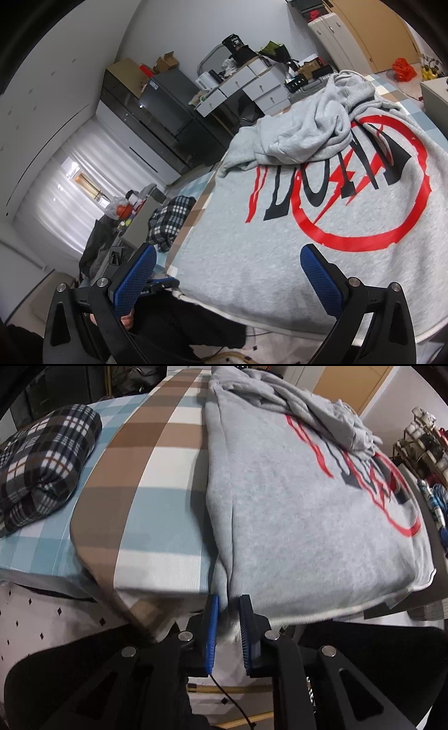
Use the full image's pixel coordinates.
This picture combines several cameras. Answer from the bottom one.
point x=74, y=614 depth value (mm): 411
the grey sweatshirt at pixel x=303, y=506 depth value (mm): 156
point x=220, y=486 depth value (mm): 137
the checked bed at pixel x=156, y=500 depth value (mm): 137
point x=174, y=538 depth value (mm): 130
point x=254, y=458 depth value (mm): 167
